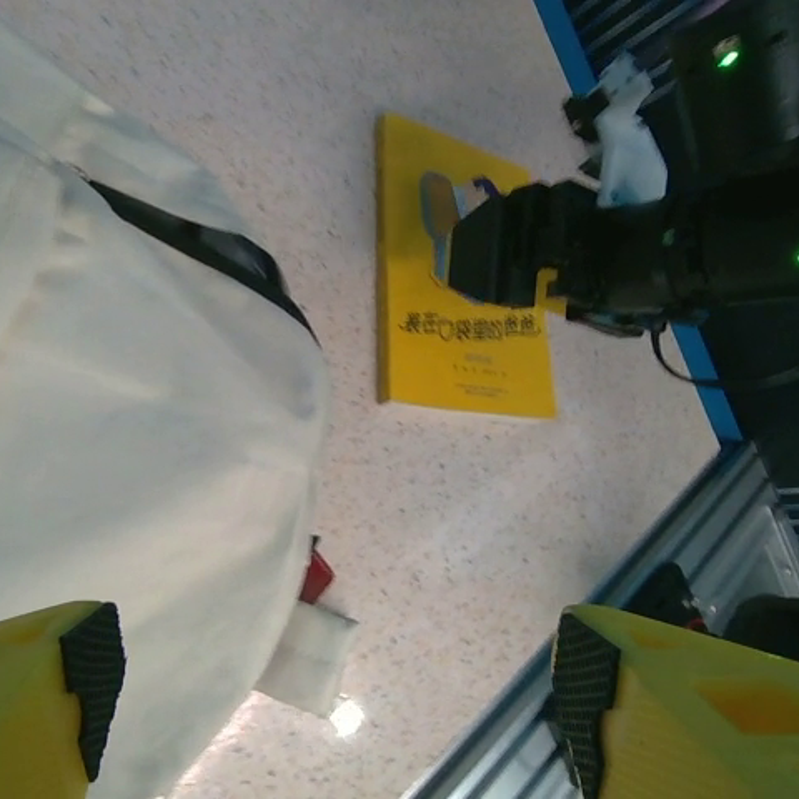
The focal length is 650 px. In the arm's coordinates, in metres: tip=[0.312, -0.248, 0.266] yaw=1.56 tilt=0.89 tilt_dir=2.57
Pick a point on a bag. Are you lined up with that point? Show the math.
Bag: at (9, 385)
Going straight down, the gripper lands at: (62, 587)
Error right in the image ≈ -0.029 m
Error up in the image ≈ 0.075 m
Image right, in the arm's axes = (cos(yaw), sin(yaw)) = (cos(1.56), sin(1.56)) = (0.011, 1.000)
Image up, in the arm's axes = (-sin(yaw), cos(yaw)) = (-1.000, 0.011)
Move = error right · image right + error up · image up = -0.029 · (0.011, 1.000) + 0.075 · (-1.000, 0.011) = (-0.075, -0.028) m
New position = tip + move = (0.312, -0.248) + (-0.075, -0.028) = (0.237, -0.276) m
Distance to move = √((-0.075)² + (-0.028)²) = 0.080 m
Lined up (within 0.02 m)? 0.080 ≥ 0.02, so no
